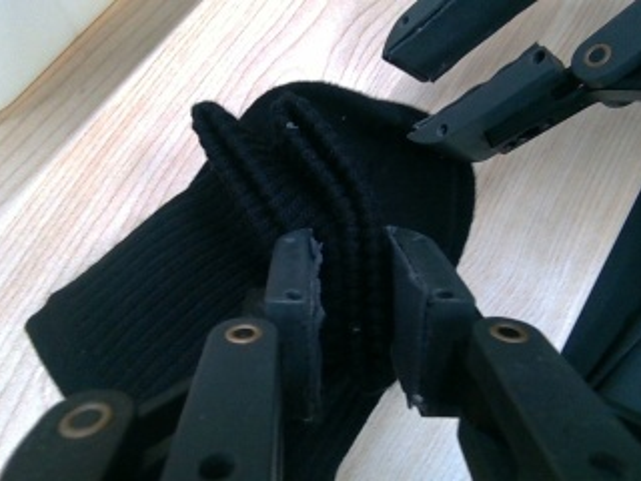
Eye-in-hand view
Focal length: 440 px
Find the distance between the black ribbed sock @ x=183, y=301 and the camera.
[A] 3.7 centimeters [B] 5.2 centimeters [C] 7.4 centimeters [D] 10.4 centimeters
[D]

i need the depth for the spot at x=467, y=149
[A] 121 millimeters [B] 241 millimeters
[A]

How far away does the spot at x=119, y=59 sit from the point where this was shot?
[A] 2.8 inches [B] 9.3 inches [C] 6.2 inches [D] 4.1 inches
[C]

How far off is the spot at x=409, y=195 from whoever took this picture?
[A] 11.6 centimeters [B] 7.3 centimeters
[A]

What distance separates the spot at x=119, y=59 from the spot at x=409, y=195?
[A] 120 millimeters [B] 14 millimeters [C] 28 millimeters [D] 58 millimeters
[A]

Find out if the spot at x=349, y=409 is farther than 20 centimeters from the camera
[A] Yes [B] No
[B]

